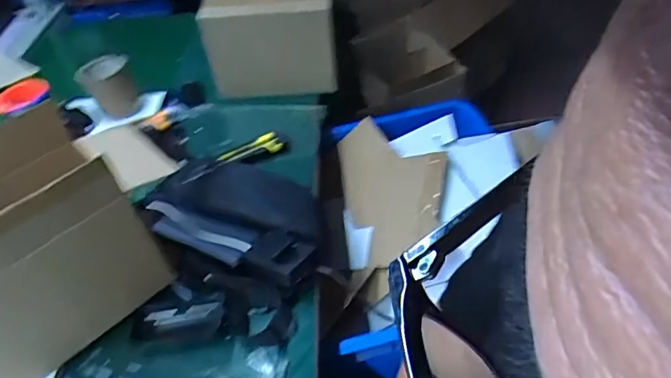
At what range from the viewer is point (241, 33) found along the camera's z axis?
920mm

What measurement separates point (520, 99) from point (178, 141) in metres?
1.000

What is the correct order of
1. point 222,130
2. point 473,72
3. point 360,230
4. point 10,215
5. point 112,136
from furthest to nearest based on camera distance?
1. point 473,72
2. point 222,130
3. point 360,230
4. point 112,136
5. point 10,215

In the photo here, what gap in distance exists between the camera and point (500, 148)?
0.866 m

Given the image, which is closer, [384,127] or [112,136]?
[112,136]

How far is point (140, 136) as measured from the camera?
57.2cm

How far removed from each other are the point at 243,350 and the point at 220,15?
0.584 metres

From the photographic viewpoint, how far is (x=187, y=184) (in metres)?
0.737

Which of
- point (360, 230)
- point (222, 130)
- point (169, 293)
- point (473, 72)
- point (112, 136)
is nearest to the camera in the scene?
point (112, 136)

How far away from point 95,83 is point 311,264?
577mm

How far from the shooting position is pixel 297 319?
1.989 feet

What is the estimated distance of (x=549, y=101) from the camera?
1487mm

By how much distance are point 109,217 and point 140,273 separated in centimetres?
9.2

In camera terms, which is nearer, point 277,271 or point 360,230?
point 277,271

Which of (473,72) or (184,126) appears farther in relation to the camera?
(473,72)

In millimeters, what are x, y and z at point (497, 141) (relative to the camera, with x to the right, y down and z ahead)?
(277, -81, 863)

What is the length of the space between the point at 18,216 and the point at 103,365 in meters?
0.214

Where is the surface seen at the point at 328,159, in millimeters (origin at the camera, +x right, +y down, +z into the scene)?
(-13, -55, 967)

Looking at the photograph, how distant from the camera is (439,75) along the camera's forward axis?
1.252m

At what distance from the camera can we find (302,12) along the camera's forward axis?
83.9cm

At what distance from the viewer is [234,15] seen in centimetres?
87.4

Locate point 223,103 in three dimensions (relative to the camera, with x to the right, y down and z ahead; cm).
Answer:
(-20.7, -15.8, 94.0)

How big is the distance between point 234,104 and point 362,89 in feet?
1.336
